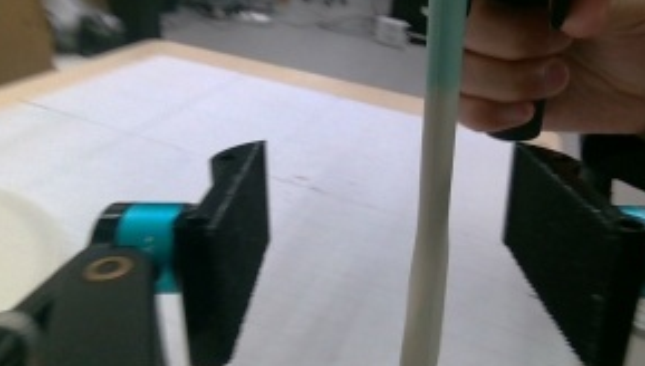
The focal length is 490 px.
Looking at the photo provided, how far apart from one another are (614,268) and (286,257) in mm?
253

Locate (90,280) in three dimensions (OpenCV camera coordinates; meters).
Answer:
(-0.030, 0.013, 0.065)

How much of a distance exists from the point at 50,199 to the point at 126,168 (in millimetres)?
60

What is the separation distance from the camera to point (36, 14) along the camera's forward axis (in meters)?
1.708

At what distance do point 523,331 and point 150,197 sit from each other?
0.263 meters

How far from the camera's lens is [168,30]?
289.6cm

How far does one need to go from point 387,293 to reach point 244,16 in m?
3.249

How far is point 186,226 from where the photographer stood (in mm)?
76

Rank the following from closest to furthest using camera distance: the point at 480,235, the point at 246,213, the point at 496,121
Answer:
1. the point at 246,213
2. the point at 496,121
3. the point at 480,235

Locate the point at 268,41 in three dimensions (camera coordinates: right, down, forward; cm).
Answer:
(-31.7, -84.7, 286.1)

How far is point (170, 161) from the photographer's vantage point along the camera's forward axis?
1.316 feet

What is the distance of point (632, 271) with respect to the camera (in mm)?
69

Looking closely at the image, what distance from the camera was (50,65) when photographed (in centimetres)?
182.0

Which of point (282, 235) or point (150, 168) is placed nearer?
point (282, 235)

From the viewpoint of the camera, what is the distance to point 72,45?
2264 mm

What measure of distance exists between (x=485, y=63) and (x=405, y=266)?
0.175 m

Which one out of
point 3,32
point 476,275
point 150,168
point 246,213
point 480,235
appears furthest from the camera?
point 3,32

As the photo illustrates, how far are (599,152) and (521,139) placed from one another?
2.58 inches

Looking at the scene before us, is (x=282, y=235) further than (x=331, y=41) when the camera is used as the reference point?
No

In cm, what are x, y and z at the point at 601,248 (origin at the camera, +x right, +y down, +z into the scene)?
(4.2, 1.0, 7.1)

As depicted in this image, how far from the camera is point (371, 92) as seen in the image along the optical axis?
583 millimetres

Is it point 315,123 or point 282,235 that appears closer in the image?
point 282,235

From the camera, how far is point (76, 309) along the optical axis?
6.0 cm
